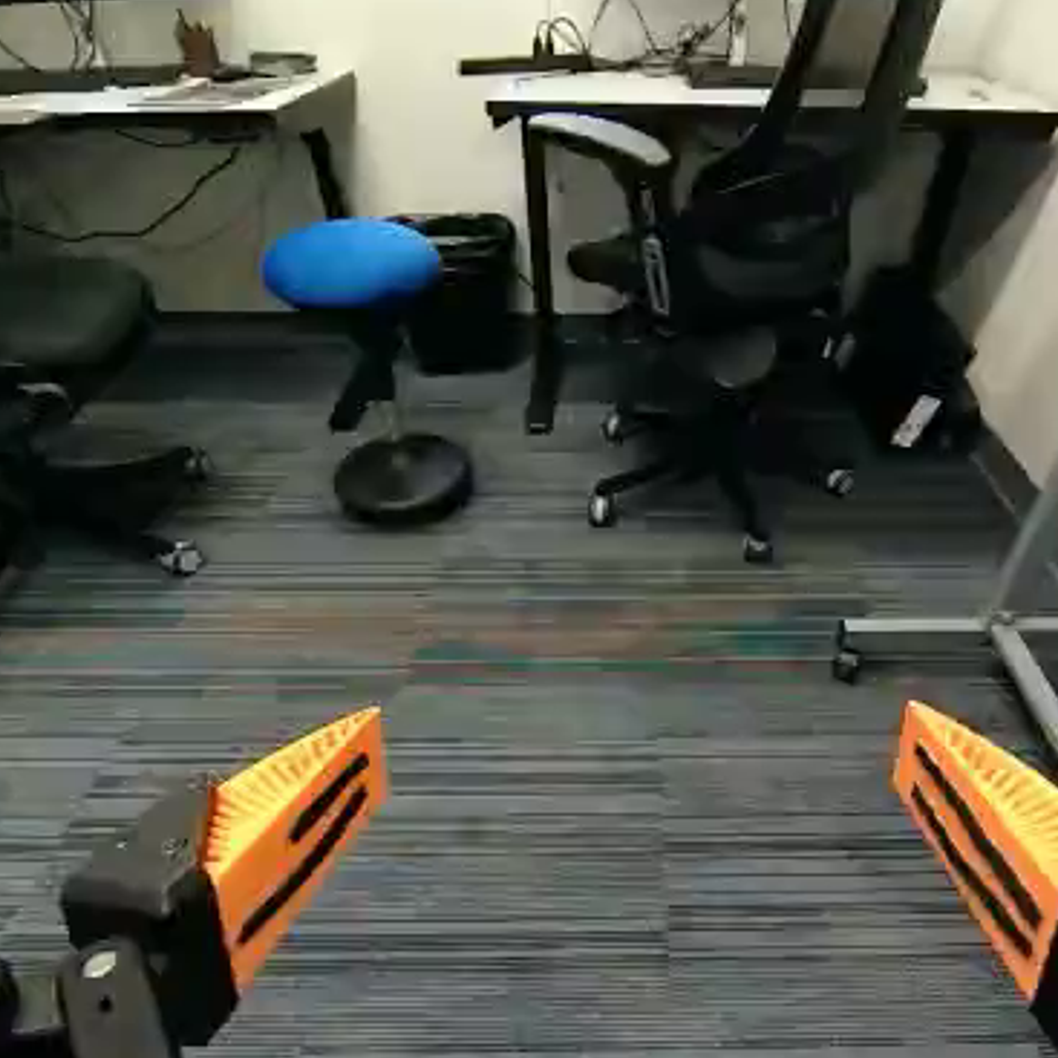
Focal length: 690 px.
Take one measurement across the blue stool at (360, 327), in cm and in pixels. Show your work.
True size: about 61.2 cm
Edges: (344, 219), (391, 524)
Size in pixels = sqrt((391 - 344)^2 + (524 - 219)^2) = 309 px
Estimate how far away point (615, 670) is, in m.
1.283
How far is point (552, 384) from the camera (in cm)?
203.0
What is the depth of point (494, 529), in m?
1.596
